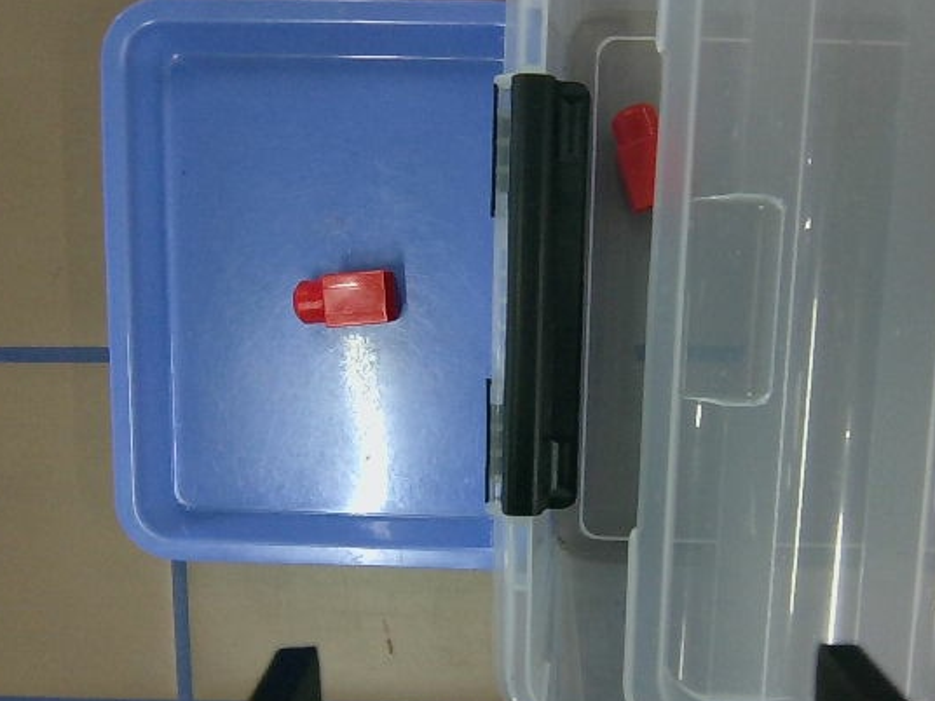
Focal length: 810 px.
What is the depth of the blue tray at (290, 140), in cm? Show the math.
Actual size ≈ 32.8 cm
Opposite edges: (294, 560), (304, 0)
Size in pixels = √((304 - 294)² + (560 - 0)²) = 560 px
Depth = focal length × actual size / size in pixels = 810 × 32.8 / 560 = 47.4 cm
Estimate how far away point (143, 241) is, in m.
0.487
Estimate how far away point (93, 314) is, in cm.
50.9
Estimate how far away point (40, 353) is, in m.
0.513
